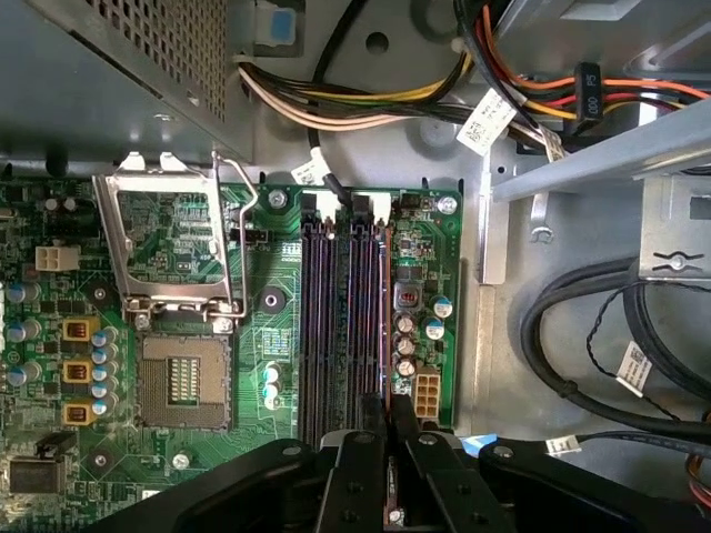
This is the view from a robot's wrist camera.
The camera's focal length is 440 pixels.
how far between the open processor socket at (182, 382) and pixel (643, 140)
about 18.6 centimeters
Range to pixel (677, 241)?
about 14.6 centimeters
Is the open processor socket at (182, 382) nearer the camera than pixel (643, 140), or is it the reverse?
pixel (643, 140)
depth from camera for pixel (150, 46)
about 9.9 centimeters
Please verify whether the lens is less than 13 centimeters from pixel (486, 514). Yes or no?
yes
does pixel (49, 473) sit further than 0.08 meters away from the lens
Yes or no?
yes
